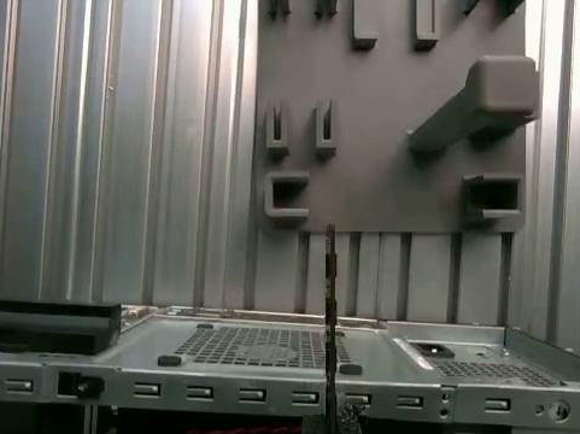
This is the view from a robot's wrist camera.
Is point (63, 282) at less than 20 inches from the camera?
yes
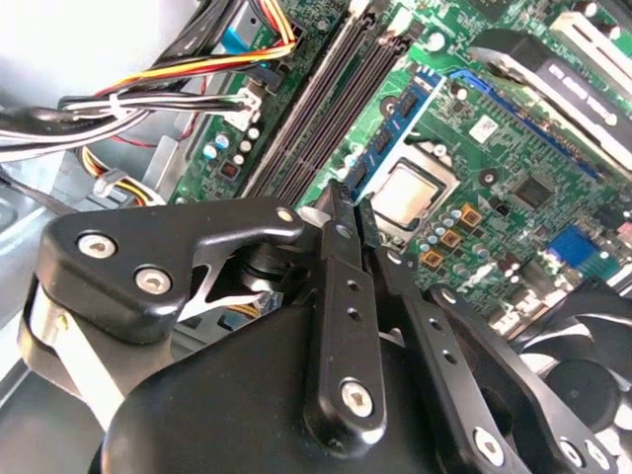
Is point (491, 188) at less than 20 inches from the camera?
yes
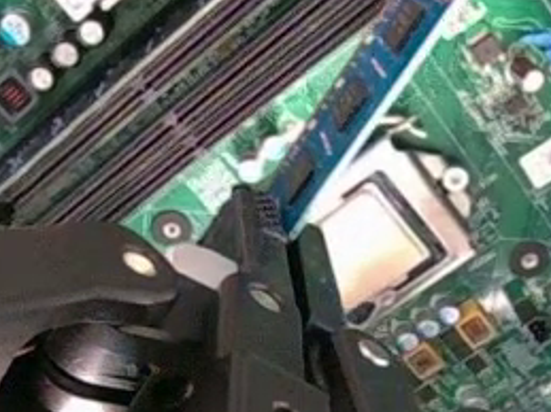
Is point (418, 355) at less than 20 inches from the camera?
yes
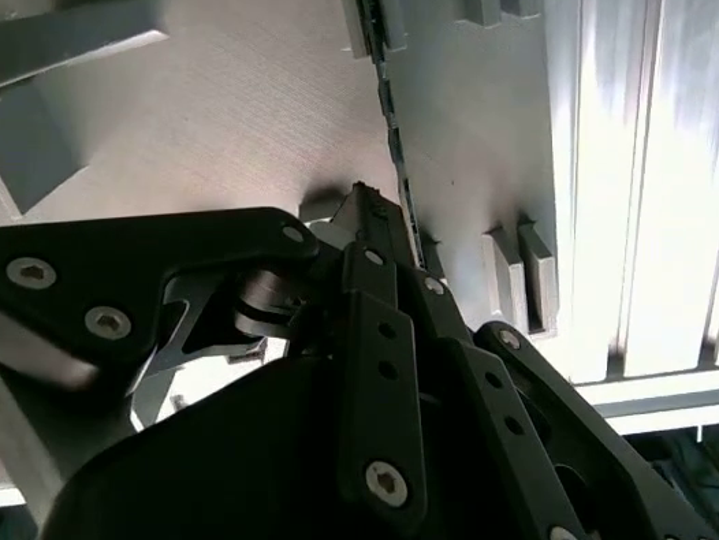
Is point (29, 343) at less than 4.5 inches from the camera?
yes
